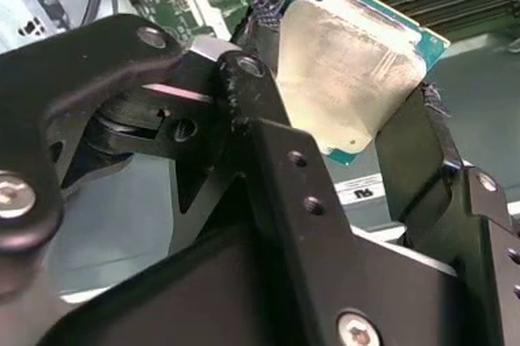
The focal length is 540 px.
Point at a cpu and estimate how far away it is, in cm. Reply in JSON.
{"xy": [349, 72], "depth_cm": 14.3}
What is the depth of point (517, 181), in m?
0.246
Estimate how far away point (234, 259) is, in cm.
7.2
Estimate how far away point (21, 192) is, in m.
0.062
